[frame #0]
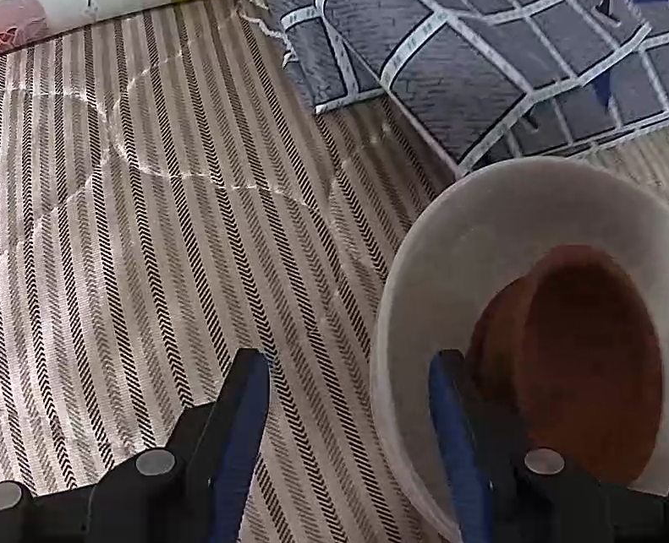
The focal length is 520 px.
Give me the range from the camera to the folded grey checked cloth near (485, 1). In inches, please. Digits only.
7.9
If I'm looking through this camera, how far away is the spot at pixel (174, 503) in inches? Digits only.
2.9
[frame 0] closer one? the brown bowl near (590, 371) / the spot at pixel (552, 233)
brown bowl near (590, 371)
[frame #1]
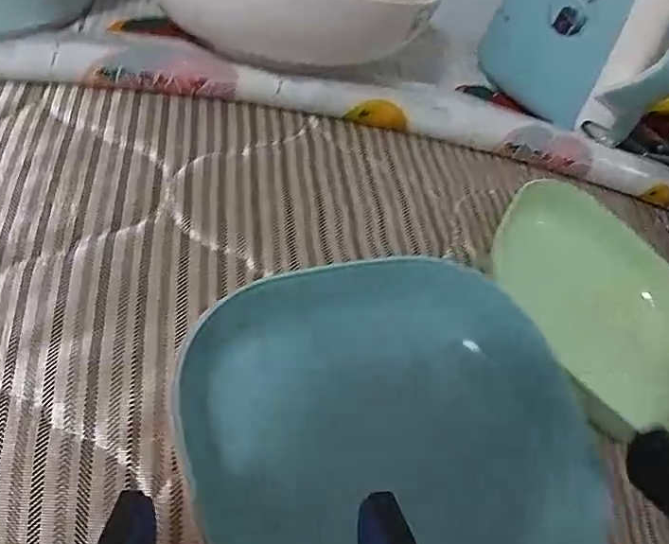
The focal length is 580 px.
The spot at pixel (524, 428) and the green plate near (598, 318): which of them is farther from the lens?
green plate near (598, 318)
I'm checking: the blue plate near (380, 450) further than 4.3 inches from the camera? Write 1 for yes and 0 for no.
1
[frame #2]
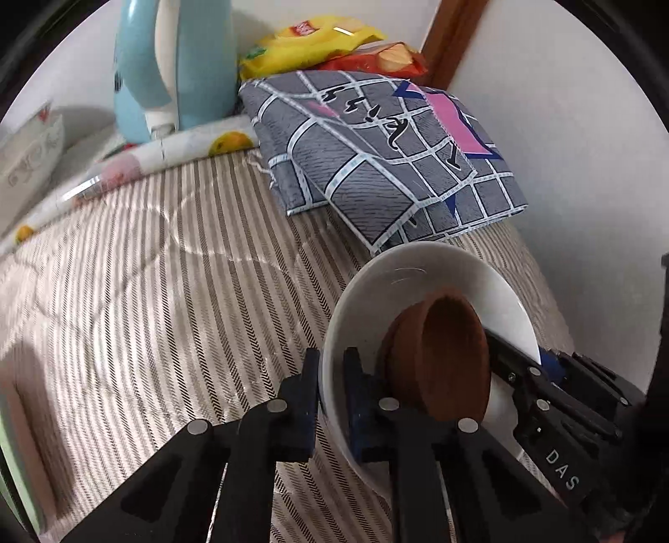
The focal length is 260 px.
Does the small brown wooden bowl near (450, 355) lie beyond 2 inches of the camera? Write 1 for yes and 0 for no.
1
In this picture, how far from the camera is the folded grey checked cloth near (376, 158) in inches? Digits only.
5.4
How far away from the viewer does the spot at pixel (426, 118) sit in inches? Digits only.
7.8
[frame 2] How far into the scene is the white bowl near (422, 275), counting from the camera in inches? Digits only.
5.0
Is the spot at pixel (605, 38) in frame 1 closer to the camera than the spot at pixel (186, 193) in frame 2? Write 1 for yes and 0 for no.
0
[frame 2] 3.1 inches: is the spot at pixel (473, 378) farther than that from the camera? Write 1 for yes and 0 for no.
1
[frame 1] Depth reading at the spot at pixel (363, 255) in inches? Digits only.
10.9
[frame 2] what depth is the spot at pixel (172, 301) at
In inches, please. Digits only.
5.4
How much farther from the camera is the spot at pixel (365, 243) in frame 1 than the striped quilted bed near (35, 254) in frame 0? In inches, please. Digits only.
4.2
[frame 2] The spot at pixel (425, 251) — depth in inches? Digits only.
4.6
